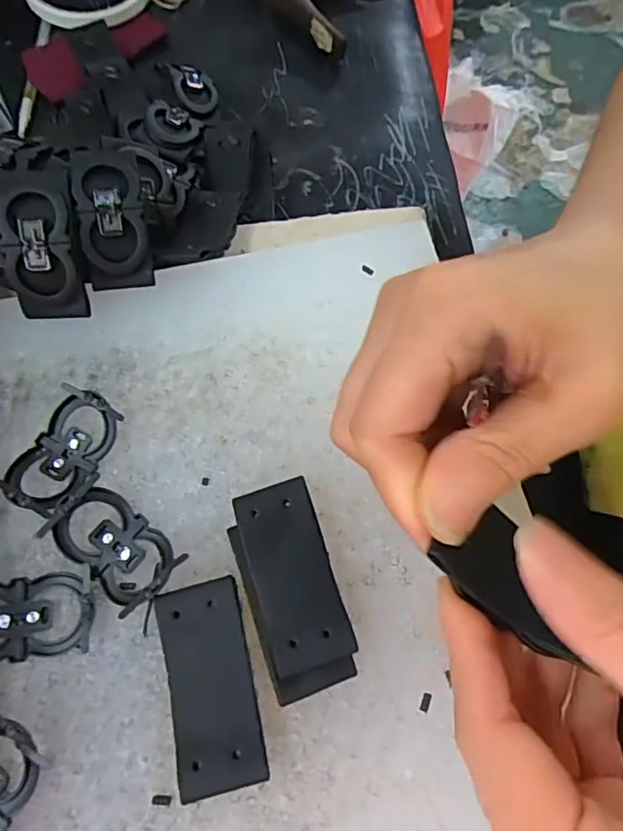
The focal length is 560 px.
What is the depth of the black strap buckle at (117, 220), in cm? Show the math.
Edges: (101, 149), (123, 288)
Physical size ≈ 5.9 cm
Size in pixels = √((123 - 101)² + (288 - 149)²) = 141 px
Distance = focal length × physical size / size in pixels = 560 × 5.9 / 141 = 23.4 cm
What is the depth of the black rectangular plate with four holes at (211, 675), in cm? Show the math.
Edges: (190, 586), (225, 793)
Physical size ≈ 6.7 cm
Size in pixels = √((225 - 190)² + (793 - 586)²) = 210 px
Distance = focal length × physical size / size in pixels = 560 × 6.7 / 210 = 17.9 cm
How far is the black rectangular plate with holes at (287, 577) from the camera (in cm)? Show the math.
Edges: (263, 488), (320, 667)
Physical size ≈ 6.3 cm
Size in pixels = √((320 - 263)² + (667 - 488)²) = 188 px
Distance = focal length × physical size / size in pixels = 560 × 6.3 / 188 = 18.8 cm
